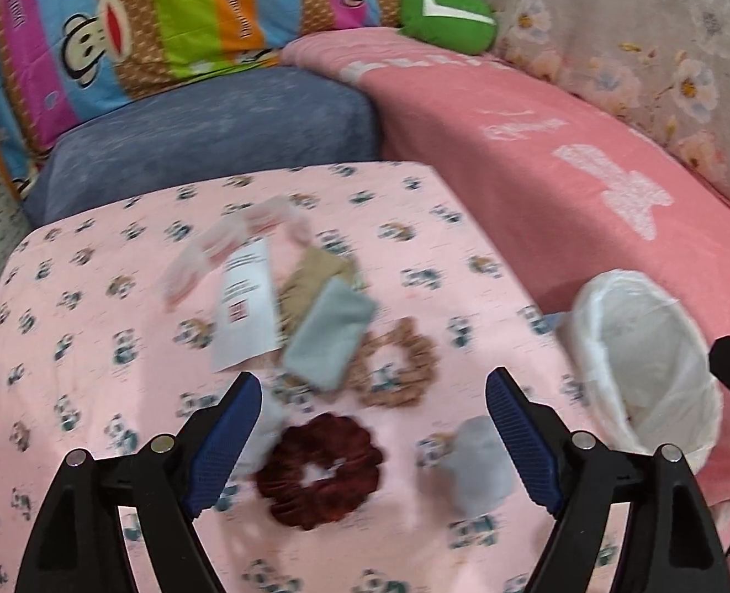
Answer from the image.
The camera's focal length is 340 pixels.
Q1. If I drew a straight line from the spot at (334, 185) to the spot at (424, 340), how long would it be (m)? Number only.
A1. 0.244

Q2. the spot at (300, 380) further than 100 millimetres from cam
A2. Yes

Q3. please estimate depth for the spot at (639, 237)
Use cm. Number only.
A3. 35.1

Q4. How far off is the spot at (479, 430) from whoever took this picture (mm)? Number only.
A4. 186

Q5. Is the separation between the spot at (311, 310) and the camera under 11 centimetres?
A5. No

